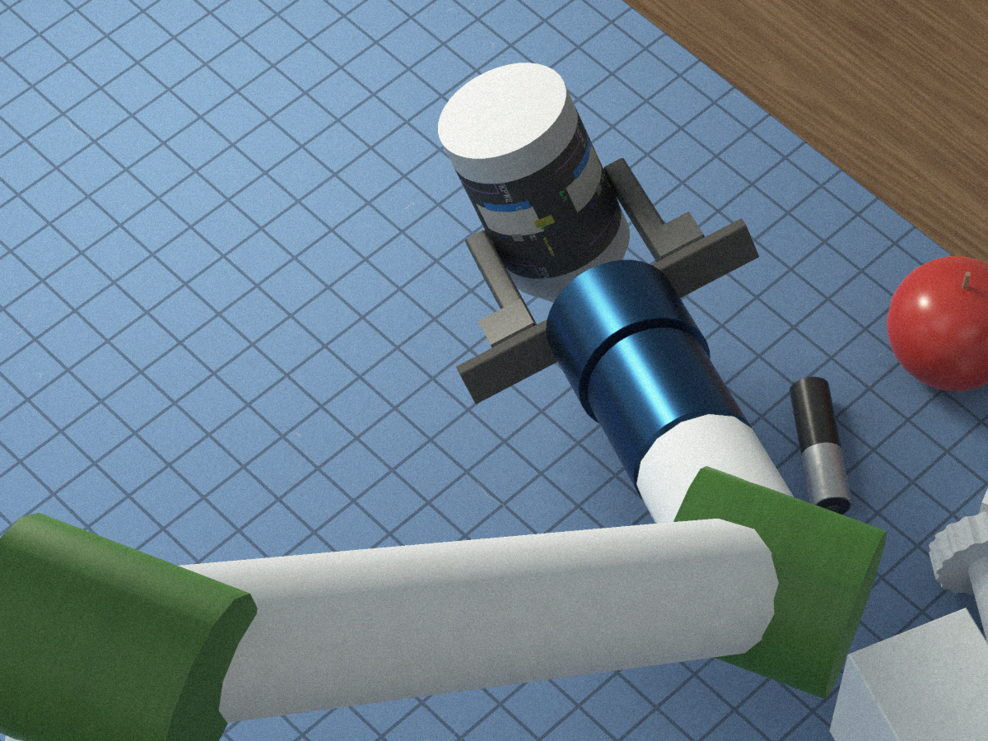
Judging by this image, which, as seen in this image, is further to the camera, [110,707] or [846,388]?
[846,388]

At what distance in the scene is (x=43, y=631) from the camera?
0.884 metres

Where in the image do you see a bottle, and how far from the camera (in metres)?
(533, 177), 1.255 metres

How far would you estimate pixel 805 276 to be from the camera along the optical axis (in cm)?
141.9

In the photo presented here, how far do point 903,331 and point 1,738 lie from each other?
0.439 meters

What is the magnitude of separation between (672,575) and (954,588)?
299 millimetres

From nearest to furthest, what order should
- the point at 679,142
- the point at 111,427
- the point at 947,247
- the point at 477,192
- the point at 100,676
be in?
1. the point at 100,676
2. the point at 477,192
3. the point at 111,427
4. the point at 679,142
5. the point at 947,247

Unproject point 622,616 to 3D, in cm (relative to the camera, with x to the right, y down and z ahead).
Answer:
(4.4, 8.5, 103.2)

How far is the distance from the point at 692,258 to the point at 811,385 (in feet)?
0.472

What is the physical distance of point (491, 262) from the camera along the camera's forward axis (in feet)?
4.209

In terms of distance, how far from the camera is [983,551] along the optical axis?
1291 mm

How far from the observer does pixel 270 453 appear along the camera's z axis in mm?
1358

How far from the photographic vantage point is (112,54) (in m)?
1.488

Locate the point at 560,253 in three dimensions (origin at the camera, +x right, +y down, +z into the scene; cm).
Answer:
(2.8, -5.0, 128.5)

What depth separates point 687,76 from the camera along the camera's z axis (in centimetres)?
148.6

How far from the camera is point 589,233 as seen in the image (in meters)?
1.285

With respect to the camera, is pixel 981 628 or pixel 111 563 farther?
pixel 981 628

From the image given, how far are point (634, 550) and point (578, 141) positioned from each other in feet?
0.886
